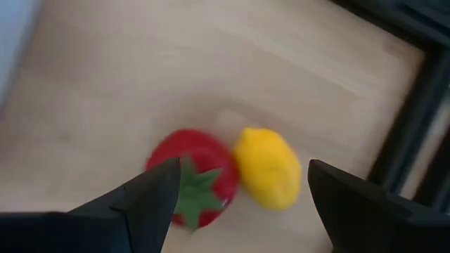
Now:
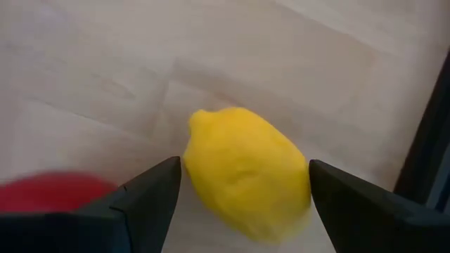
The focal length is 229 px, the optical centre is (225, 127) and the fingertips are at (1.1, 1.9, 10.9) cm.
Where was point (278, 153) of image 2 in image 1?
[288, 161]
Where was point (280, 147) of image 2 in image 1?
[288, 158]
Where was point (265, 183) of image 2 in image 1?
[281, 176]
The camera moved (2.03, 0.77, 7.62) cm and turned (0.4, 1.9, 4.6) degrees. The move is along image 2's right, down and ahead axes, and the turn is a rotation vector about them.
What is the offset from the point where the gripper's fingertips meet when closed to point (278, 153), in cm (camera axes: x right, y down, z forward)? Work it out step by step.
Same point in image 1: (288, 161)
Lens distortion: small
Corrected for the turn = (288, 161) rotated by (-0.4, -1.9, -4.6) degrees = (283, 158)
Disparity in x = 283 - 278 = 5 px, too small to triangulate
Depth by eye ≈ 9.6 cm
Right of the camera = (x - centre x) × depth / focal length = (278 - 225) × 9.6 / 229 = 2.2 cm
Down from the camera = (y - centre y) × depth / focal length = (153 - 127) × 9.6 / 229 = 1.1 cm
From the fingertips = (right, down, depth) - fingertips = (2.2, 1.1, 9.6) - (1.1, 1.9, 10.9) = (1.1, -0.8, -1.3) cm
If I closed now, would that point be between the fingertips? maybe
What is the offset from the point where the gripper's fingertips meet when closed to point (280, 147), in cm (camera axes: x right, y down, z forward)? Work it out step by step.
Same point in image 1: (288, 158)
Lens distortion: small
Corrected for the turn = (288, 158) rotated by (-0.4, -1.9, -4.6) degrees = (282, 155)
Disparity in y = 155 - 147 = 8 px, too small to triangulate
Depth by eye ≈ 9.7 cm
Right of the camera = (x - centre x) × depth / focal length = (280 - 225) × 9.7 / 229 = 2.3 cm
Down from the camera = (y - centre y) × depth / focal length = (147 - 127) × 9.7 / 229 = 0.8 cm
From the fingertips = (right, down, depth) - fingertips = (2.3, 0.8, 9.7) - (1.1, 1.9, 10.9) = (1.2, -1.1, -1.2) cm
If I closed now, would that point be between the fingertips? maybe
